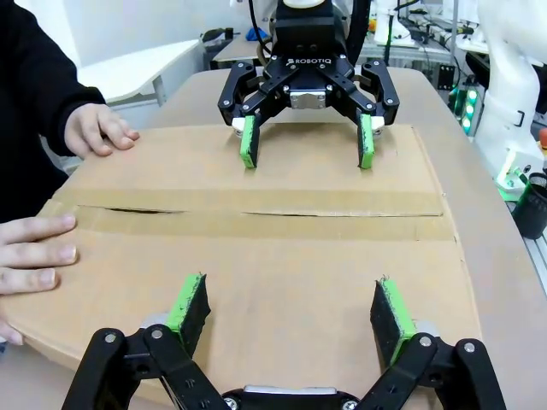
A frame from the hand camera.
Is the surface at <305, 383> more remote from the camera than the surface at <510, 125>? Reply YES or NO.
NO

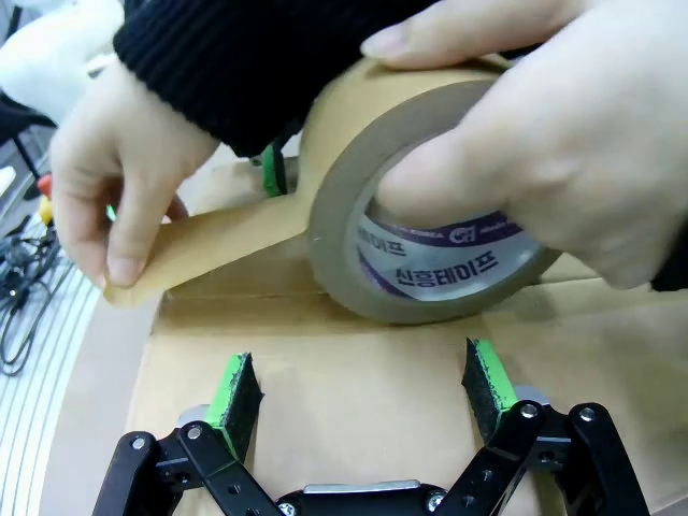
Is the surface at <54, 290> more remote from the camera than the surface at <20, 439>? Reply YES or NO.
YES

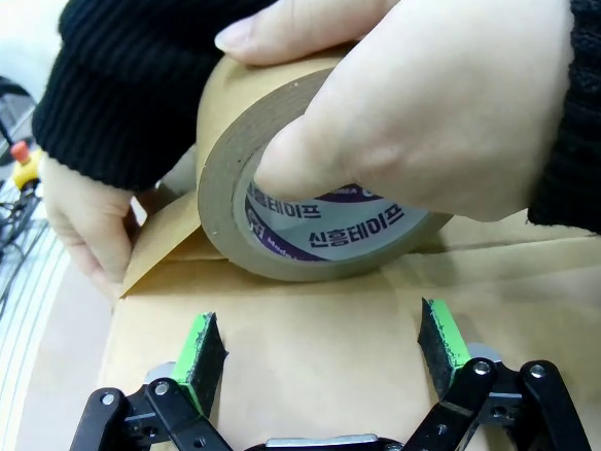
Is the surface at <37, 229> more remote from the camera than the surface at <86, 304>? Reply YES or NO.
YES

